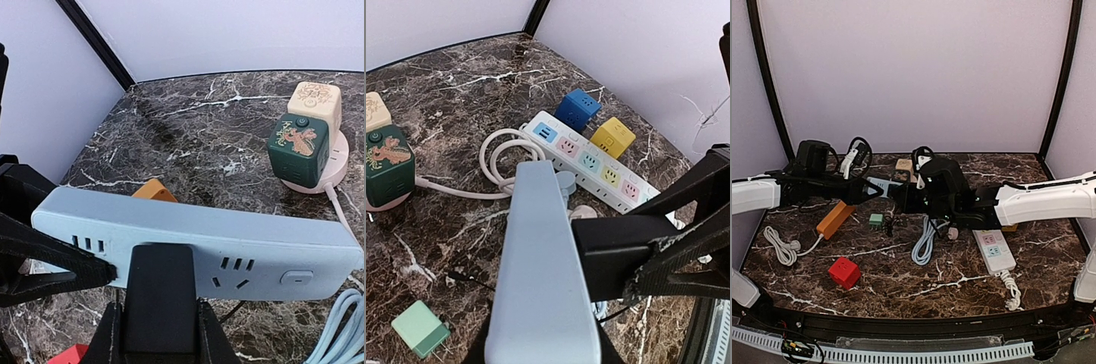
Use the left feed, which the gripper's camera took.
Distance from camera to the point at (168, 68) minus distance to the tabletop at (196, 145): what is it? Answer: Roughly 19.5 centimetres.
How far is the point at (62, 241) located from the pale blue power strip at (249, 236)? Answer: Roughly 8.6 centimetres.
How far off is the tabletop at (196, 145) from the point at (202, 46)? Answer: Roughly 25.7 centimetres.
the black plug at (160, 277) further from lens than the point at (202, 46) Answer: No.
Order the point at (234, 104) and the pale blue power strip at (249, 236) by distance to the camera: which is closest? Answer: The pale blue power strip at (249, 236).
